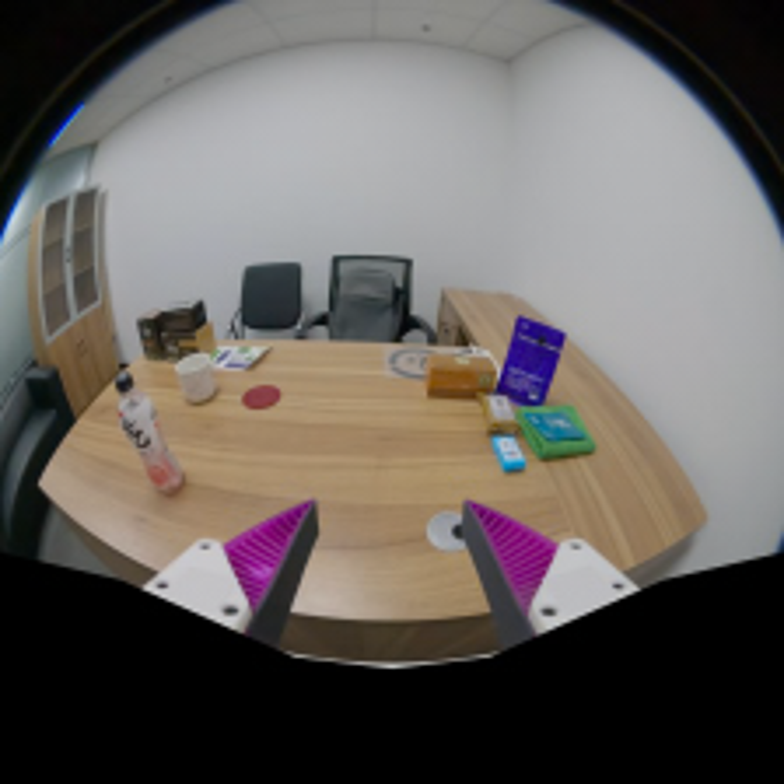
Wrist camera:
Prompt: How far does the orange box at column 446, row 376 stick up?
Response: 7.8 cm

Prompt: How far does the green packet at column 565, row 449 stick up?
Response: 3.0 cm

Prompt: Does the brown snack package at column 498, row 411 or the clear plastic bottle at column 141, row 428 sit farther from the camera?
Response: the brown snack package

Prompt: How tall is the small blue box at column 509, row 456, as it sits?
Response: 2.2 cm

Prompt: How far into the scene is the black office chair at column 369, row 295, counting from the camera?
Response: 140.0 cm

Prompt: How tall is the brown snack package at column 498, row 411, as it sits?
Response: 3.2 cm

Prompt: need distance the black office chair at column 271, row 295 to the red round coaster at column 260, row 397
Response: 119.1 cm

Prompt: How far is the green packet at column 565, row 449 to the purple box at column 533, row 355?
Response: 22.3 cm

